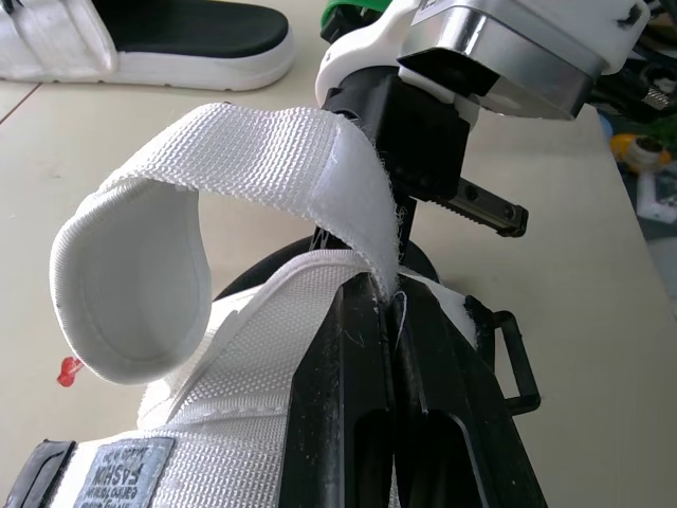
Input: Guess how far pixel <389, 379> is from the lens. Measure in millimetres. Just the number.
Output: 63
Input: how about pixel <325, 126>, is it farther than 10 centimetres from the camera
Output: Nope.
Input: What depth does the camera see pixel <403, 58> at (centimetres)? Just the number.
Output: 12.2
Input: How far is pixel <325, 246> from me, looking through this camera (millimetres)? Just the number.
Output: 139
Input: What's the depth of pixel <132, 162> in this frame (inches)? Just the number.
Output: 2.8
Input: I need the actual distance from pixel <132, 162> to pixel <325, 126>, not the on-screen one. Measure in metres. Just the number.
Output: 0.035
